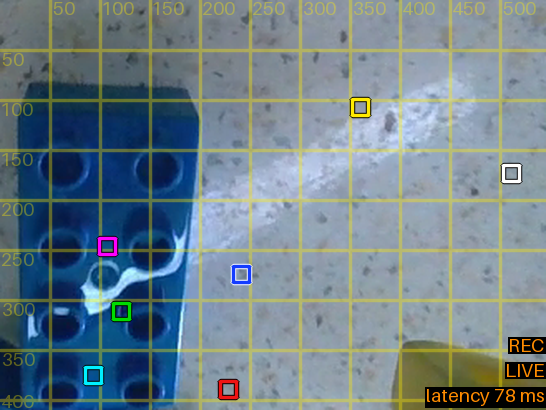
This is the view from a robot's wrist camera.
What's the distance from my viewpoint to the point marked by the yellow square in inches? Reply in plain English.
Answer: The point marked by the yellow square sits about 5 in away.
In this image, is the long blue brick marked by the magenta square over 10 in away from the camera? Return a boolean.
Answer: False
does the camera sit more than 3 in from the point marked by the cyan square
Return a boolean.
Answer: True
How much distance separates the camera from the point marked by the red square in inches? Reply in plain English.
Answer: I'd estimate 6 in.
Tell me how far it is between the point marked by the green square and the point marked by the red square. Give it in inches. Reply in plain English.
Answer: Estimated: 2 in.
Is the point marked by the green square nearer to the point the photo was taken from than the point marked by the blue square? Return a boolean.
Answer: True
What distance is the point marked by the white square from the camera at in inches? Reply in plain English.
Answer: It's about 6 in away.
